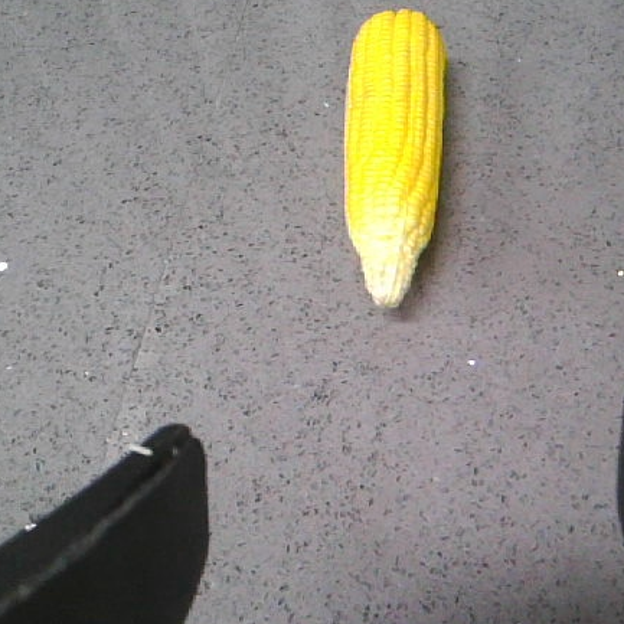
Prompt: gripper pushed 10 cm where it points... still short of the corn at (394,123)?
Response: yes

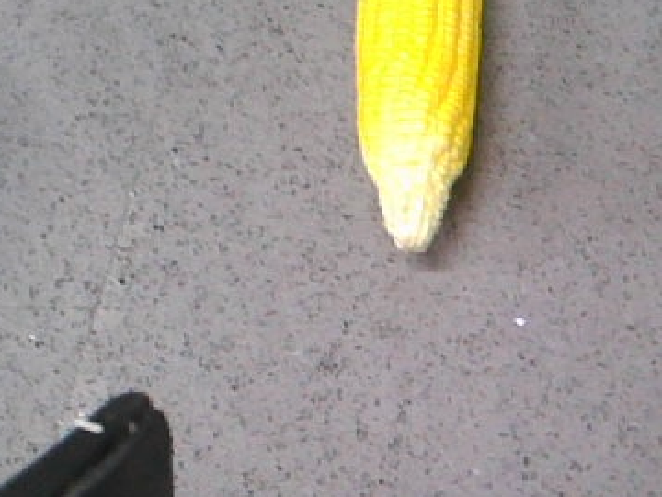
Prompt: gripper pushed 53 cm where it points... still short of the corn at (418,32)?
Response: no

